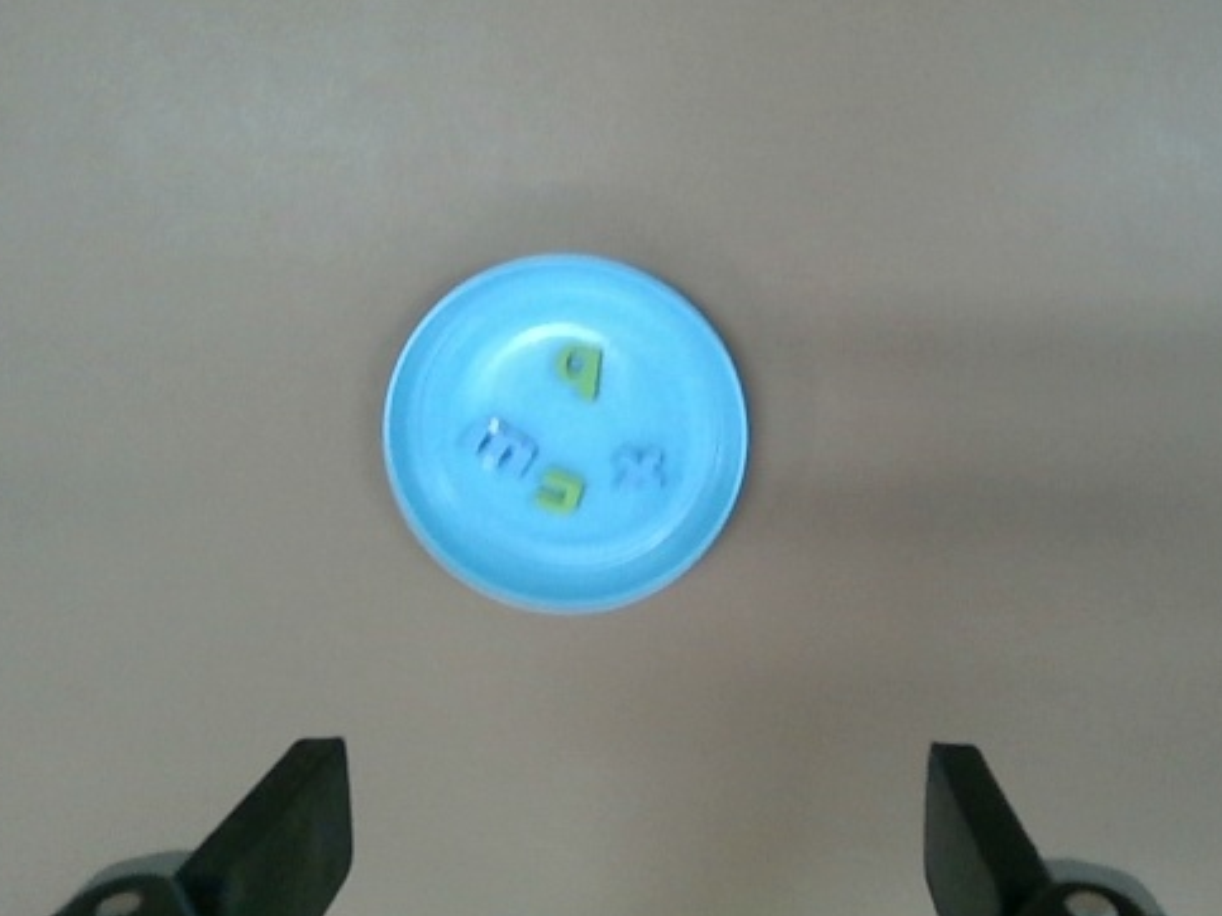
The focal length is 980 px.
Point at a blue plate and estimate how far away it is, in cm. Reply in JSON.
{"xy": [565, 431], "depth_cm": 55.9}
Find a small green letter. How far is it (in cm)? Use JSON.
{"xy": [580, 360], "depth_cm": 55.2}
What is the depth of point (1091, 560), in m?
0.594
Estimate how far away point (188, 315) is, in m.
0.543
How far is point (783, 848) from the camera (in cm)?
62.6
